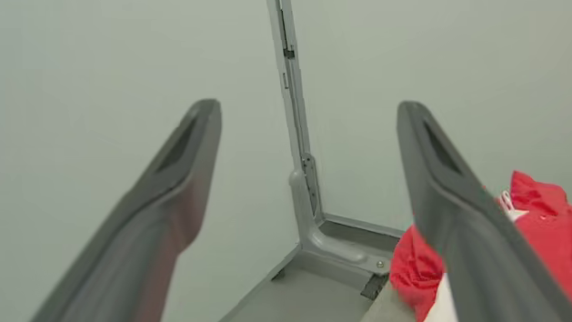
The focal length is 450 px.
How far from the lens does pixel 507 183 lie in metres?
0.82

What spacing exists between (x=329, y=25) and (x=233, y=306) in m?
0.58

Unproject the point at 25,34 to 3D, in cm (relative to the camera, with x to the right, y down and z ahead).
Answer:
(-30.6, -14.8, 50.6)

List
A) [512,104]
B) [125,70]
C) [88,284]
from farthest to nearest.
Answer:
[512,104], [125,70], [88,284]

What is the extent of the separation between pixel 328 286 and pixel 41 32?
2.390 feet

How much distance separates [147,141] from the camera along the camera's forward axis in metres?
0.67

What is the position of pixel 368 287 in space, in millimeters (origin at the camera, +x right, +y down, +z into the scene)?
(163, 245, 917)

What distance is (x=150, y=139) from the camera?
0.67 meters

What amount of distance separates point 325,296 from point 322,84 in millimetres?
444

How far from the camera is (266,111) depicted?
0.88m

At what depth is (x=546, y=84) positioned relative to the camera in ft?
2.34

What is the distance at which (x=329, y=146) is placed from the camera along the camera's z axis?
1031mm

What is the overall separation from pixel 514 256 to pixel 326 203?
104.6 cm

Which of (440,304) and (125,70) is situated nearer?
(440,304)

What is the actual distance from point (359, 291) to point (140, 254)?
0.92 meters

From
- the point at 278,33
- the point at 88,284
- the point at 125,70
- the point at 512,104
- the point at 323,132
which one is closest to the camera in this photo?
the point at 88,284

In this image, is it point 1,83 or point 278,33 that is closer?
point 1,83

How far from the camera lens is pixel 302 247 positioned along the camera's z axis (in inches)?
40.26

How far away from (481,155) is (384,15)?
1.060ft

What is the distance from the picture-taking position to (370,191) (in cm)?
101.8

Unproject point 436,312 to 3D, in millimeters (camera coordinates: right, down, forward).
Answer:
(104, 103, 323)

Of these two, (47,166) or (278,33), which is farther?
(278,33)

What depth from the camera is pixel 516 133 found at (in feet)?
2.55
